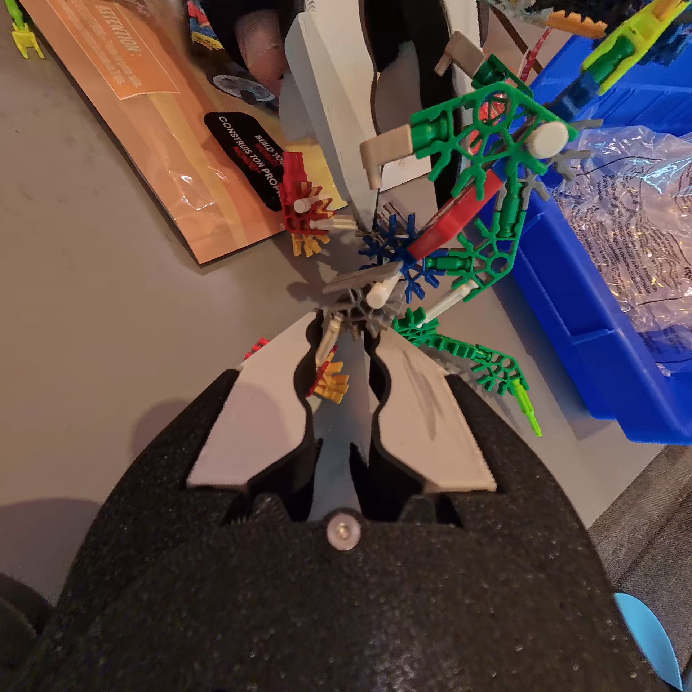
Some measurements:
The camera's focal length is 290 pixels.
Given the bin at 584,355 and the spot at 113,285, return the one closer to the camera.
the spot at 113,285
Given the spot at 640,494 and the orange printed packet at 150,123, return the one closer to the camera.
the orange printed packet at 150,123
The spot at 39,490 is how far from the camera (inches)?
approx. 4.4 in
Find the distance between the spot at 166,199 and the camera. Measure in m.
approx. 0.147 m
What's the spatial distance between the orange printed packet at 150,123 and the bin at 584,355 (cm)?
approx. 27.7 cm
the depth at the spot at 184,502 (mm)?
approx. 59 mm
